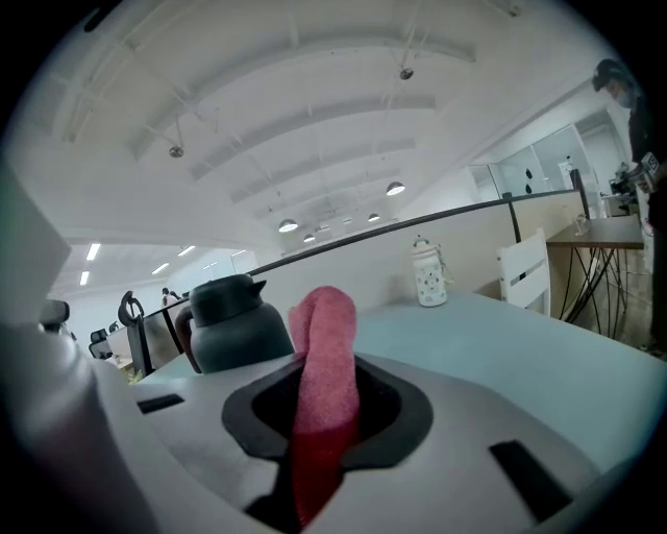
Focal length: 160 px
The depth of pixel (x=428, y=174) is 366.8 cm.
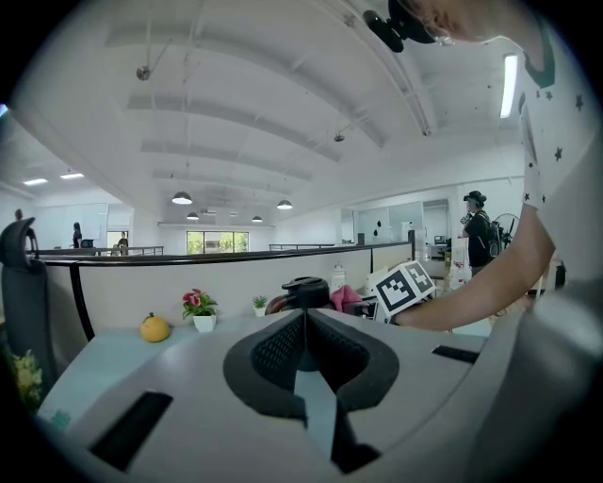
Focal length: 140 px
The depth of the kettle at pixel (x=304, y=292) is 28.6 cm.
